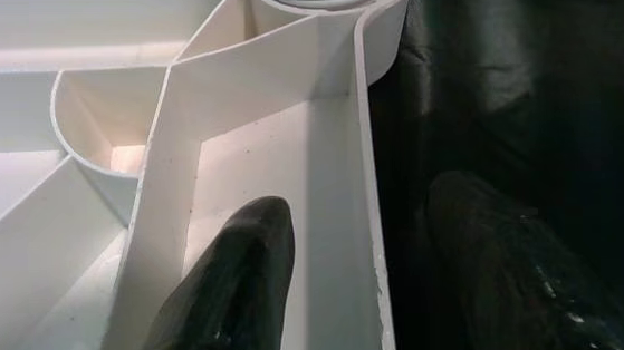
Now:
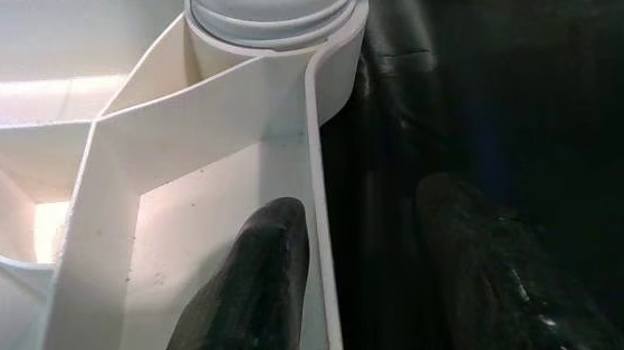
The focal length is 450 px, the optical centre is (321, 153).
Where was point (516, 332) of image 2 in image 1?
on the gripper
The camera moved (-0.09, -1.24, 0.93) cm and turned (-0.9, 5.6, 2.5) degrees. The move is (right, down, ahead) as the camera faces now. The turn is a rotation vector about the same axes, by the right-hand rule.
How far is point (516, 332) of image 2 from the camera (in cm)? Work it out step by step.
Match in image 1: it moves with the camera, so can't triangulate
Depth ≈ 6.0 cm
